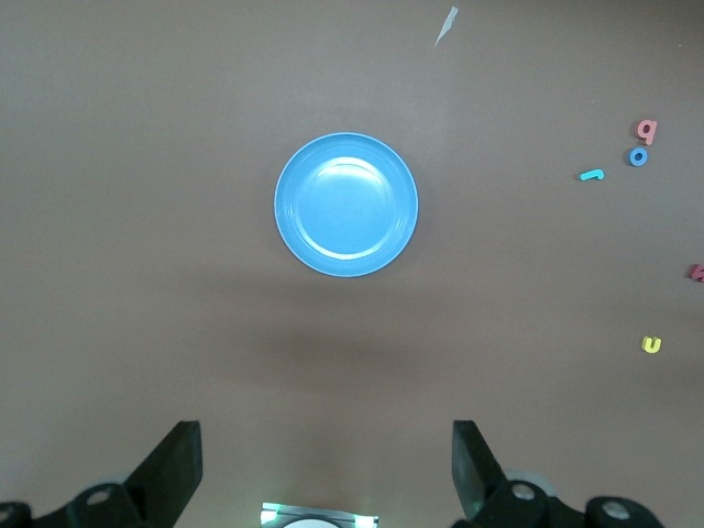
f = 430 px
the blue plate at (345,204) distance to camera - 60.2 centimetres
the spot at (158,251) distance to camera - 61.9 centimetres
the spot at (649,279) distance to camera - 64.1 centimetres
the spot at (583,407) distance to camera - 67.8 centimetres
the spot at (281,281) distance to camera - 63.1 centimetres
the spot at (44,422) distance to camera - 66.7 centimetres
